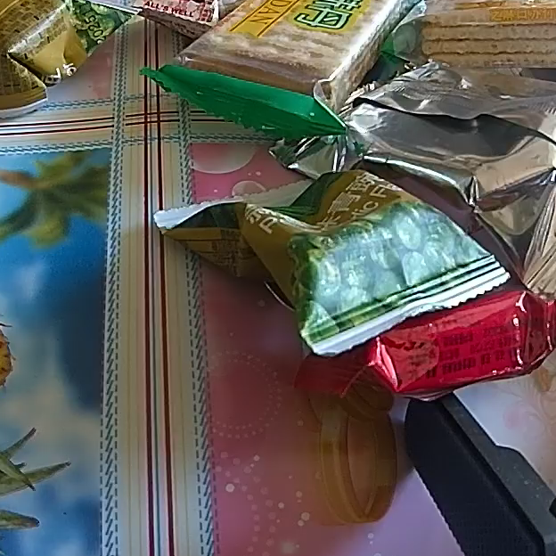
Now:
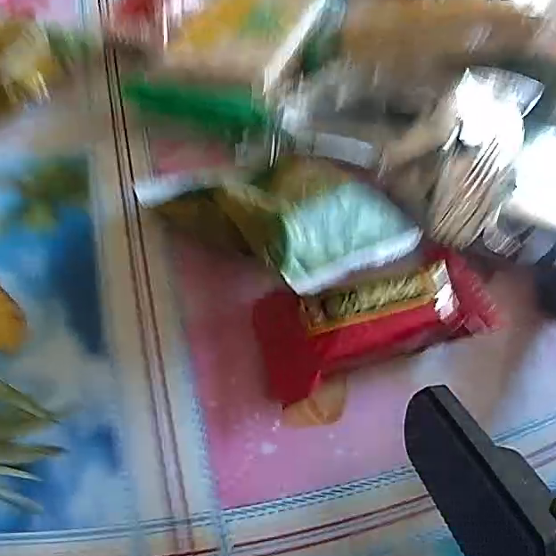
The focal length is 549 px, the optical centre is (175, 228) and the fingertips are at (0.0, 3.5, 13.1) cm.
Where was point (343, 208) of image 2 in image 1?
[400, 245]
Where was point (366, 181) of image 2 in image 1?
[440, 211]
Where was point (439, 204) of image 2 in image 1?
[541, 244]
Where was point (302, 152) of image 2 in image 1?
[364, 171]
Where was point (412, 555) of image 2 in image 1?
out of view
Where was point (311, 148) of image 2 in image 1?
[379, 166]
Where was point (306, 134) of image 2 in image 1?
[375, 149]
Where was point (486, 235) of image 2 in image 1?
out of view
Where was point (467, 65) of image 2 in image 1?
out of view
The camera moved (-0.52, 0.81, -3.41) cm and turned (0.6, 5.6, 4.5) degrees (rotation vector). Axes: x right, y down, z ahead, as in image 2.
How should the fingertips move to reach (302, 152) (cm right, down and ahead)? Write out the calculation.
Same point in image 1: (364, 171)
Lens distortion: too large to triangulate
Depth by eye ~ 17.4 cm
Right of the camera = (x - centre x) * depth / focal length = (302 - 175) * 17.4 / 549 = 4.0 cm
Down from the camera = (y - centre y) * depth / focal length = (152 - 228) * 17.4 / 549 = -2.4 cm
From the fingertips = (right, down, depth) - fingertips = (4.0, -2.4, 17.4) - (0.0, 3.5, 13.1) = (4.0, -5.9, 4.3) cm
If I closed now, would that point be between the fingertips? no
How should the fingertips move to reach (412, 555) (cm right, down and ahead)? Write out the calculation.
Same point in image 1: out of view, so can't triangulate
Depth by eye ~ 11.4 cm
Right of the camera ~ 6.2 cm
Down from the camera ~ 8.5 cm
From the fingertips = (right, down, depth) - fingertips = (6.2, 8.5, 11.4) - (0.0, 3.5, 13.1) = (6.2, 5.0, -1.7) cm
If I closed now, would that point be between the fingertips? no
